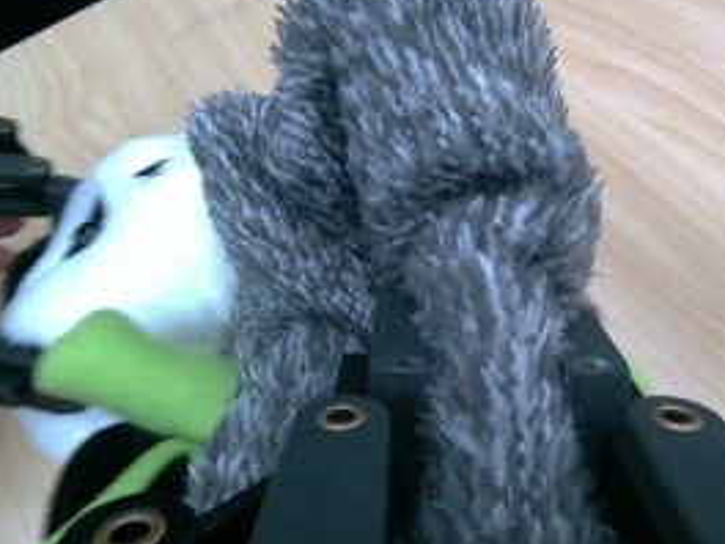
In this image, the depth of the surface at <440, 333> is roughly 3.1 in.
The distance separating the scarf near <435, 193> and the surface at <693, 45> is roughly 10.2 in.
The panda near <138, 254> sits 5.9 in from the camera.
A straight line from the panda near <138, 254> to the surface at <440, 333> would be 3.7 in long.
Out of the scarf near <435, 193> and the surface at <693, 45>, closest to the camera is the scarf near <435, 193>.
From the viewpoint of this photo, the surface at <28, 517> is 9.1 in away.
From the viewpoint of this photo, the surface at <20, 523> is 9.1 in away.
